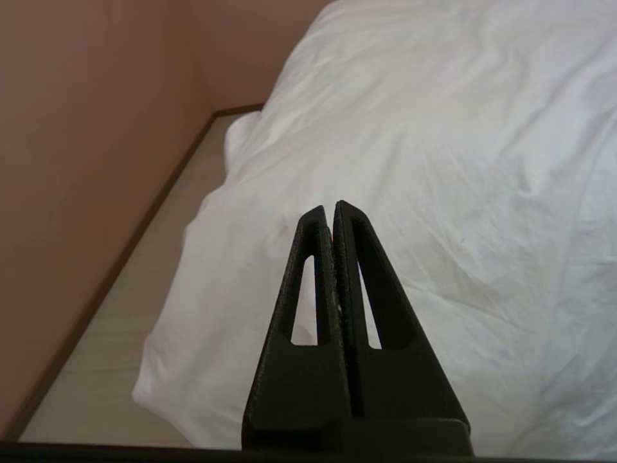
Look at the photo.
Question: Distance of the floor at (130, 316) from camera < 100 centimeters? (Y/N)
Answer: N

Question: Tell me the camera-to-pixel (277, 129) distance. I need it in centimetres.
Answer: 62.1 centimeters

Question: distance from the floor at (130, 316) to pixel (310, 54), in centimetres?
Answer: 90.7 centimeters

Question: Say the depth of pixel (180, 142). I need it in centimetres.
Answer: 218.5 centimeters

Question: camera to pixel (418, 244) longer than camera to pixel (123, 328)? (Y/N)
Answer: N

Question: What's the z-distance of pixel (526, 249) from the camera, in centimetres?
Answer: 37.6 centimeters

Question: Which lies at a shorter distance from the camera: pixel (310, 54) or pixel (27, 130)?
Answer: Pixel (310, 54)

